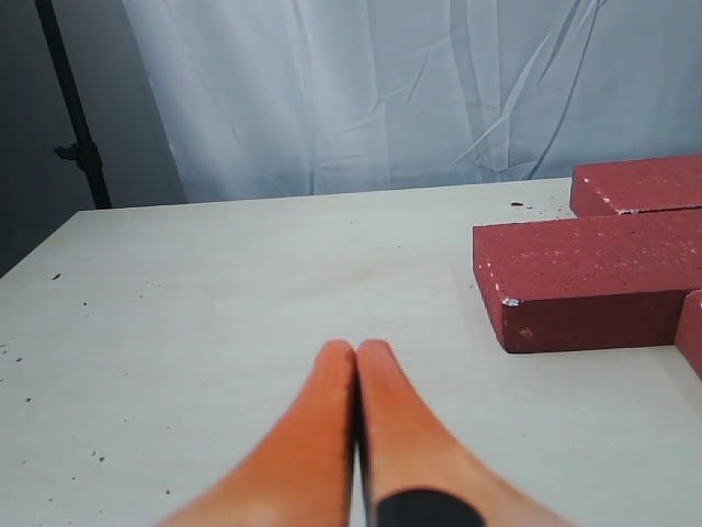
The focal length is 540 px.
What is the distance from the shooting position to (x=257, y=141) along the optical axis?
2.411ft

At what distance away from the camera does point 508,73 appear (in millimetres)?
678

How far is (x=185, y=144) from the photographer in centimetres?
74.5

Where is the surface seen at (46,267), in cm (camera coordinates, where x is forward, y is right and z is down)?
(60.3, -33.5, 3.2)

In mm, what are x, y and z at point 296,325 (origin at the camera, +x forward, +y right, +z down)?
(463, -46, 75)

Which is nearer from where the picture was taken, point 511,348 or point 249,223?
point 511,348

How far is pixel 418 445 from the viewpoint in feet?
0.248

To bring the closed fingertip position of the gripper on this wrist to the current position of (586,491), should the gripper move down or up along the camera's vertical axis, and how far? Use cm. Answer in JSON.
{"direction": "down", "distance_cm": 10.8}

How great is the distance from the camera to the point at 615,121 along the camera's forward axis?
0.704m

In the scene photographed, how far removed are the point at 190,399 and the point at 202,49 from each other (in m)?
0.459

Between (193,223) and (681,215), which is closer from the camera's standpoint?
(681,215)

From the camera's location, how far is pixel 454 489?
0.064 metres

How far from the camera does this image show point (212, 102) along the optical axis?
2.345 feet

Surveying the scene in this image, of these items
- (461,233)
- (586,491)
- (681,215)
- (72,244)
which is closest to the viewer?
(586,491)

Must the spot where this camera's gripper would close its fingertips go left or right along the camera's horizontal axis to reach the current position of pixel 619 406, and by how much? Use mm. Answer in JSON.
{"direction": "right", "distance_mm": 172}

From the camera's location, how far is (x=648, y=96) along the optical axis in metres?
0.688

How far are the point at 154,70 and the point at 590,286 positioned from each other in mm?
582

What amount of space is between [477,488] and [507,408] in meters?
0.320

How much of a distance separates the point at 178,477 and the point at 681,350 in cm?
35.2

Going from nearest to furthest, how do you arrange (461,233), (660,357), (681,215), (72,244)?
(660,357), (681,215), (461,233), (72,244)

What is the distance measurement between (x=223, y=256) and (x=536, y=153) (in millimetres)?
433

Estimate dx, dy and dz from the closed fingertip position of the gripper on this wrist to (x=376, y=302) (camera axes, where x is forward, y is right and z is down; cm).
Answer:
(36.2, 2.2, 2.5)

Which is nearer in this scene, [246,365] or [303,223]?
[246,365]

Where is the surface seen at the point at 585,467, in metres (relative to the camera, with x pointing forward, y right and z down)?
(0.316, 0.136, 0.132)

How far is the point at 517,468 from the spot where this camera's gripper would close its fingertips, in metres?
0.245

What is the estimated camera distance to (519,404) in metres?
0.362

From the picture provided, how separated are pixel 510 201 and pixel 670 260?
24.4 cm
